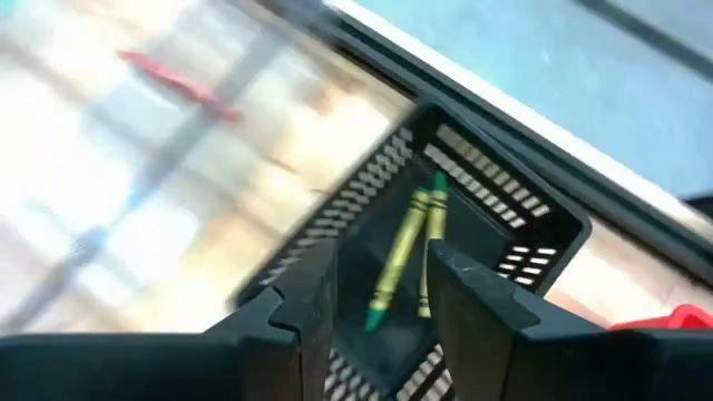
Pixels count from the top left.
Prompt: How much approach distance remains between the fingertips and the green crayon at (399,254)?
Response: approx. 10.3 centimeters

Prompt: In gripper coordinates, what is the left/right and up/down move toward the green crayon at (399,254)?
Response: right by 1.7 centimeters; down by 5.5 centimeters

